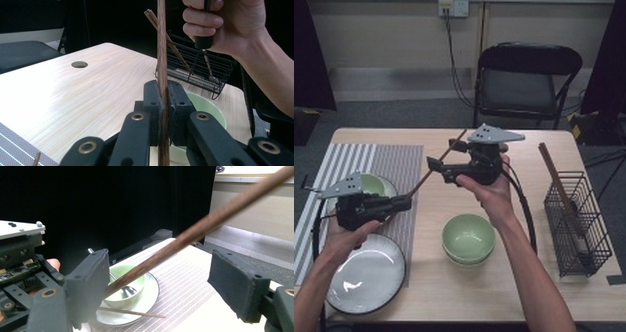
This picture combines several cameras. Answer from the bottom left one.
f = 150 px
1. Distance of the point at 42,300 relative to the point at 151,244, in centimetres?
180.7 cm
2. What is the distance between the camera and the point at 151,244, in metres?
1.860 m
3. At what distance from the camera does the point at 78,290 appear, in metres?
0.066 m
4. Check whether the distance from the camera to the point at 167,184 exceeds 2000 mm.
no
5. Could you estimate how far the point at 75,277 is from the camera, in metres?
0.067 m
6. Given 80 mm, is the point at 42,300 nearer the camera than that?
yes
